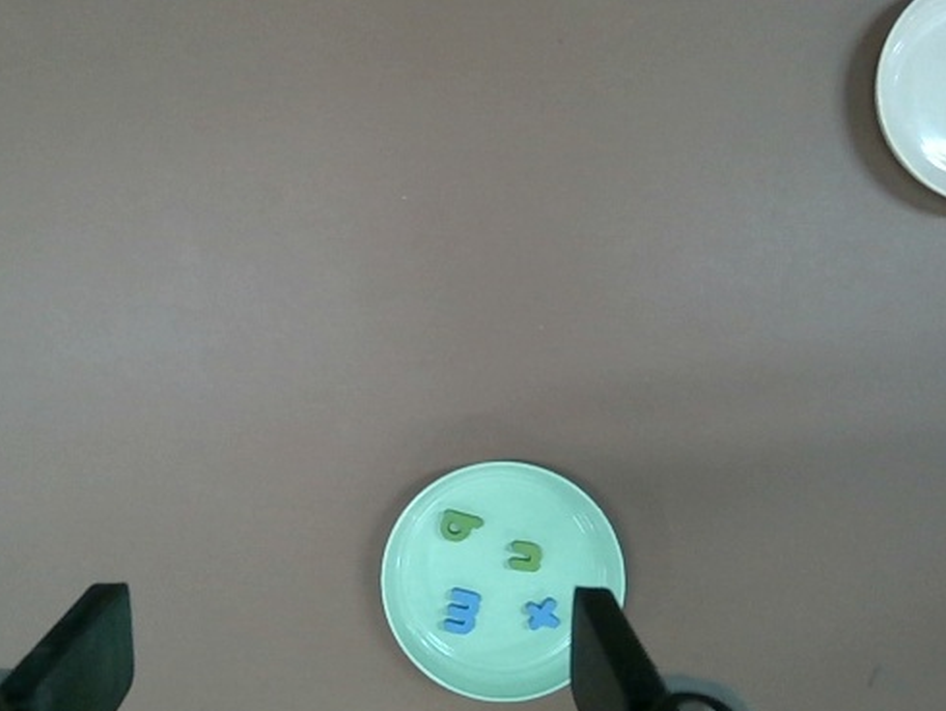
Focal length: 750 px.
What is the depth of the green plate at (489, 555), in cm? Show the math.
Actual size ≈ 19.9 cm
Edge pixels: (431, 676), (565, 480)
Size in pixels = √((565 - 431)² + (676 - 480)²) = 237 px
Distance from the camera = focal length · actual size / size in pixels = 750 · 19.9 / 237 = 63.0 cm
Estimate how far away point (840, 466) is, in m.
0.632
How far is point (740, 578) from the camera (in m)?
0.635
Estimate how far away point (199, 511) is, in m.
0.648
